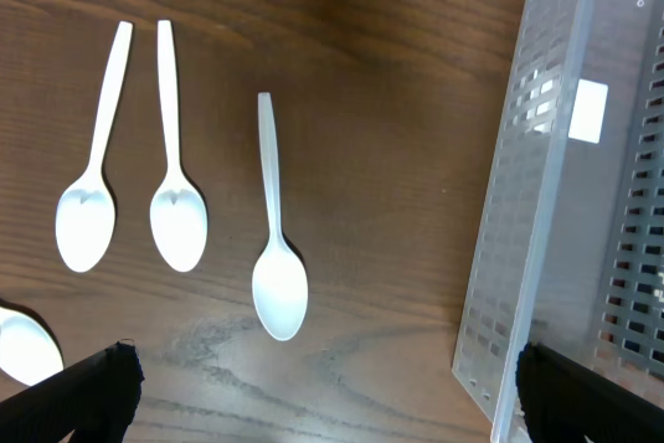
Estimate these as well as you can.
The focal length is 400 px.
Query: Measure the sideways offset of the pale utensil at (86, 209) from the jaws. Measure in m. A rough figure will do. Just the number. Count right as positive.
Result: -0.16
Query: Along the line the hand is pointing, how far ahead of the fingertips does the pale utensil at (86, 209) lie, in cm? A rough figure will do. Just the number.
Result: 17
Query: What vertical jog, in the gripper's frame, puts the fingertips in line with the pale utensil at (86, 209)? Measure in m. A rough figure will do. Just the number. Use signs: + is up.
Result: -0.04
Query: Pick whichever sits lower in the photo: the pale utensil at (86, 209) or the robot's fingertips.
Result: the robot's fingertips
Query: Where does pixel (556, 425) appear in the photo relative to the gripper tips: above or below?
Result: below
